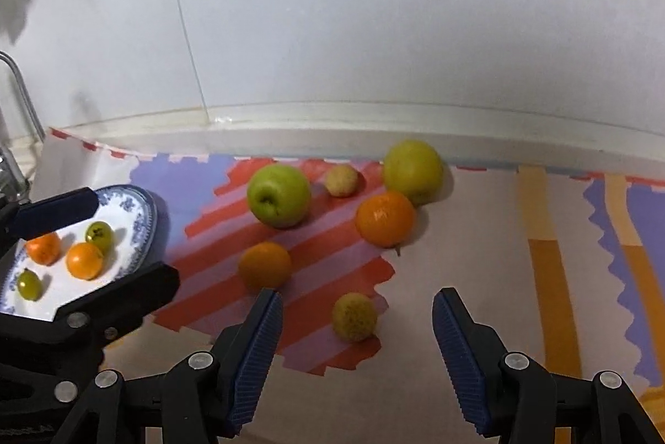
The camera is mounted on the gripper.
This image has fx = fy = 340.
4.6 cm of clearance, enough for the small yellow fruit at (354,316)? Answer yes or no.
Yes
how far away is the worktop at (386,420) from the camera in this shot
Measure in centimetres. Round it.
I'd say 15 cm.
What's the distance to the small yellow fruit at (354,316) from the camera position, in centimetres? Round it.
Roughly 17 cm.
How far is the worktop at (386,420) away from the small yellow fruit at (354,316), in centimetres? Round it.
Straight line: 6 cm.
